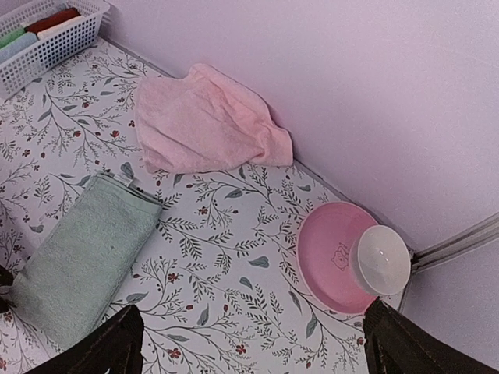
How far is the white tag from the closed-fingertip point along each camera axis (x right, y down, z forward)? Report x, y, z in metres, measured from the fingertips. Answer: [-0.206, -0.063, 0.295]
